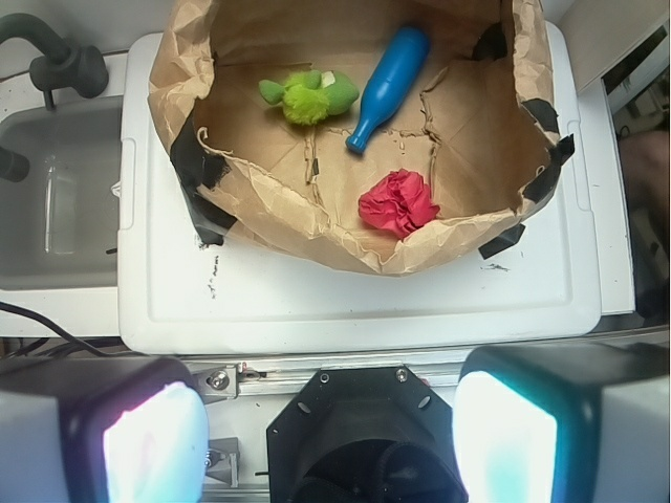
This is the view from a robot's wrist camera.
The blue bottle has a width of 3.5 cm.
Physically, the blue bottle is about 11.8 cm in length.
